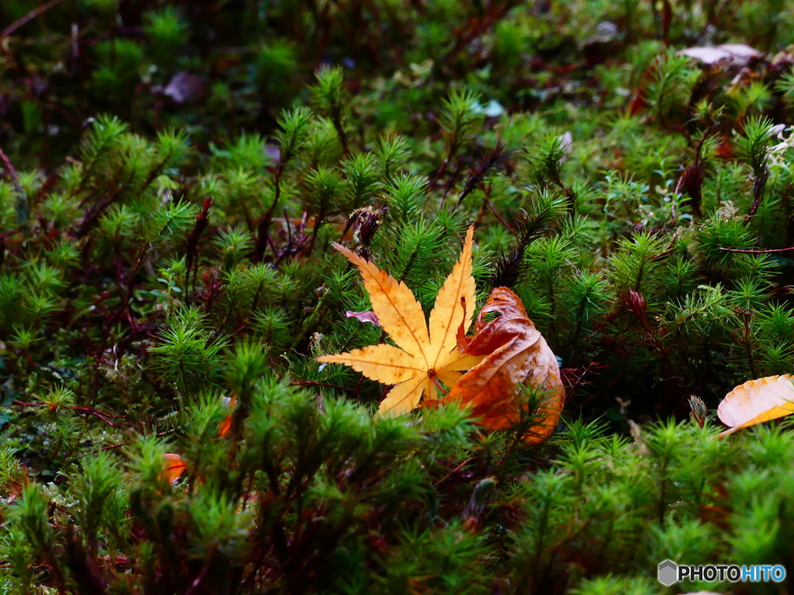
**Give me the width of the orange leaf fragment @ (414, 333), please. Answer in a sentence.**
The real-world width of the orange leaf fragment @ (414, 333) is close to 5.2 centimeters.

